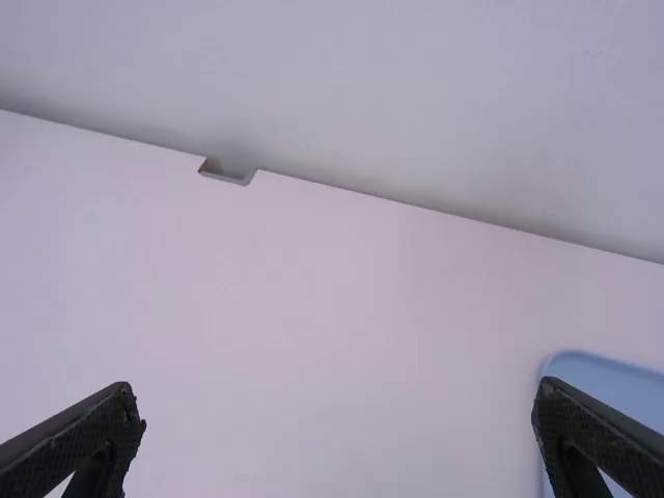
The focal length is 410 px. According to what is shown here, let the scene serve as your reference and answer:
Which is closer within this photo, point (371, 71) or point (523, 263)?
point (371, 71)

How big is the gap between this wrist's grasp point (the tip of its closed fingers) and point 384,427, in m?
0.247

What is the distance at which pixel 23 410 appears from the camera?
310mm

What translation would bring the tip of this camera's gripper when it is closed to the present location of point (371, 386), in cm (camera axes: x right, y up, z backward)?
(3.1, -7.5, -24.2)

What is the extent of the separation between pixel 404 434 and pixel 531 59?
1.085 feet

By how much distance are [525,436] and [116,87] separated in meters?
0.559

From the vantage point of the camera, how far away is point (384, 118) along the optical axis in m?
0.424

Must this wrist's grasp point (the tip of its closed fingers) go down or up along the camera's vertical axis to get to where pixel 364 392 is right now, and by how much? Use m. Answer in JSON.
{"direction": "down", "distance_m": 0.079}

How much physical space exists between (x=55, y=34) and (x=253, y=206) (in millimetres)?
293

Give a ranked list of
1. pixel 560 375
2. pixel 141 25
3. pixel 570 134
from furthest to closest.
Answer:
1. pixel 141 25
2. pixel 570 134
3. pixel 560 375

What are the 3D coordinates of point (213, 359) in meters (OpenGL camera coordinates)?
(-0.101, -0.089, -0.342)

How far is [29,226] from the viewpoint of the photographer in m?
0.414

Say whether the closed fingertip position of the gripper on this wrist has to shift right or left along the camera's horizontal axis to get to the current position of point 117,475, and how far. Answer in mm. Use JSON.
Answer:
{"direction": "left", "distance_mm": 47}

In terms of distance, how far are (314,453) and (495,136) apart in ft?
1.107

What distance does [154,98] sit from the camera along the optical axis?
479mm

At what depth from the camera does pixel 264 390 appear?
0.330 metres

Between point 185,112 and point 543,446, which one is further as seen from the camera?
point 185,112

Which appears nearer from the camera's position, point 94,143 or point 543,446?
point 543,446

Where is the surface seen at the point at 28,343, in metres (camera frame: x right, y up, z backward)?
(-0.258, -0.076, -0.341)

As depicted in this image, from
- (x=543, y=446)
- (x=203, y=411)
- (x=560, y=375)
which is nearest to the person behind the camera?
(x=543, y=446)

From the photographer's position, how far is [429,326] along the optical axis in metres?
0.373

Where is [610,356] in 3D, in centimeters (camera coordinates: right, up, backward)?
(25.0, -9.2, -36.3)

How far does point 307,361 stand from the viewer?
346 millimetres

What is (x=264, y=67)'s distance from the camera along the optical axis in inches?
16.34

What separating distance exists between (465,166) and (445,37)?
137 millimetres

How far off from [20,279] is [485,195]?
0.482 metres

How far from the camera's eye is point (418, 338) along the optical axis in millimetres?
365
